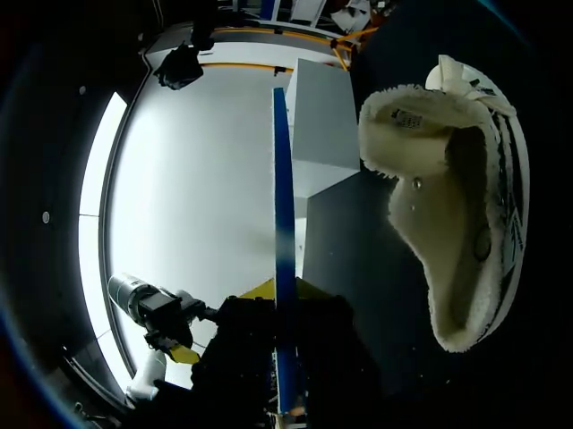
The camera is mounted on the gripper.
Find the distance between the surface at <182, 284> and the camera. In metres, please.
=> 1.358 m.
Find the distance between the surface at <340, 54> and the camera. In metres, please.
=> 1.489 m.
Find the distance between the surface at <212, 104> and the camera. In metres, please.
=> 1.509 m.
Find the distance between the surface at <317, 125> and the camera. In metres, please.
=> 0.339 m.
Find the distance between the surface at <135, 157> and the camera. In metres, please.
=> 1.359 m.
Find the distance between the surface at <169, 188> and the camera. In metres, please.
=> 1.399 m.
